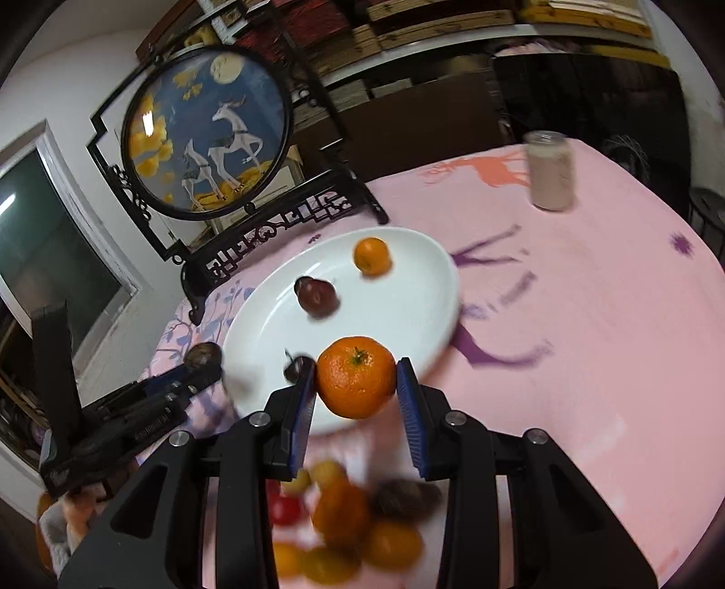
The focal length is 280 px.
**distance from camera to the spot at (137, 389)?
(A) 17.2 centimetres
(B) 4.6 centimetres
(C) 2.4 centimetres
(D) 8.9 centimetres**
(A)

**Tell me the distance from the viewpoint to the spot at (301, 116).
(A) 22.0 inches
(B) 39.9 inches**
(B)

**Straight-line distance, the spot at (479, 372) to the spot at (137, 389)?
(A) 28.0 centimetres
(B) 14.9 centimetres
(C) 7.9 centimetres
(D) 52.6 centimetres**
(A)

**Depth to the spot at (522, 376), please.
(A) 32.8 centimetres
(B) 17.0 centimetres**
(B)

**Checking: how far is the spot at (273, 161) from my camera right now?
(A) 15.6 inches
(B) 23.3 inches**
(A)

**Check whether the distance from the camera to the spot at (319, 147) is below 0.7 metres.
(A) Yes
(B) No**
(B)

